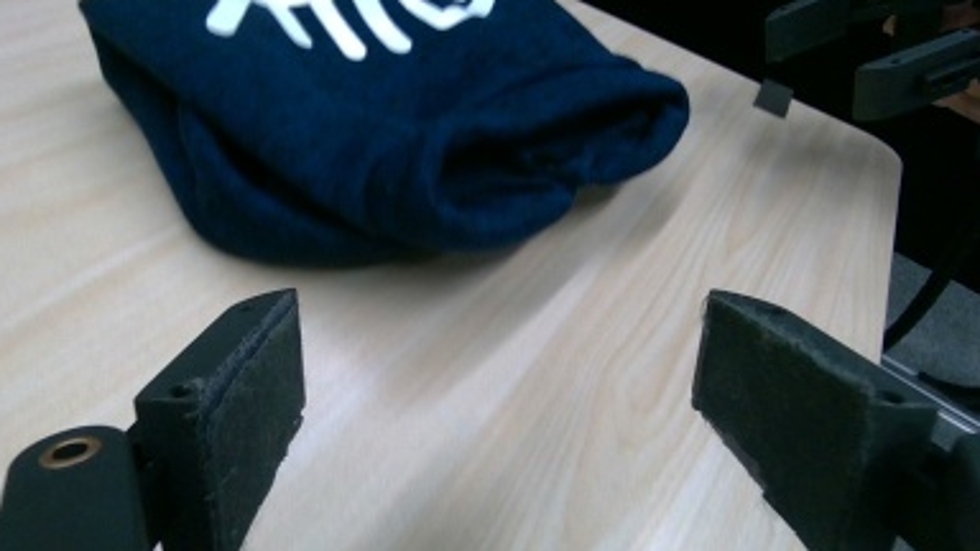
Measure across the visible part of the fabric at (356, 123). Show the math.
Real span ≈ 21.2 cm
Opposite edges: (139, 123), (685, 123)
Span in pixels = 685 − 139 = 546 px
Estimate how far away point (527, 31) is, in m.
0.229
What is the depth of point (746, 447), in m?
0.085
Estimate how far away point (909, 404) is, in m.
0.062
